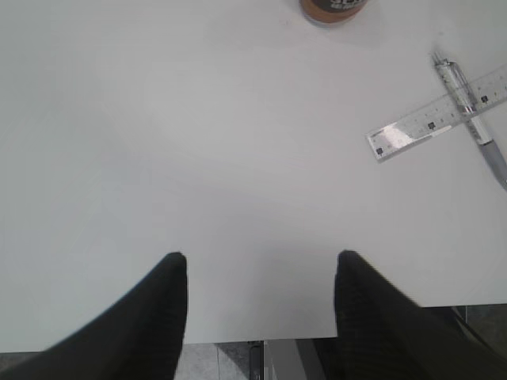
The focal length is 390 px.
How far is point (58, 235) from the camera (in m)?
0.351
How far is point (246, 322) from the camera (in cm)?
36.1
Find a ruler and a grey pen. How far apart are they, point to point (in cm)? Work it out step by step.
Ruler: pixel (433, 119), depth ≈ 35.1 cm
Grey pen: pixel (449, 71), depth ≈ 34.6 cm
Gap in the image plane ≈ 4.3 cm
Depth gap = 35.1 - 34.6 = 0.5 cm
Distance = sqrt(gap in the image plane^2 + depth gap^2) = sqrt(4.3^2 + 0.5^2) = 4.3 cm
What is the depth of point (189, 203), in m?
0.353
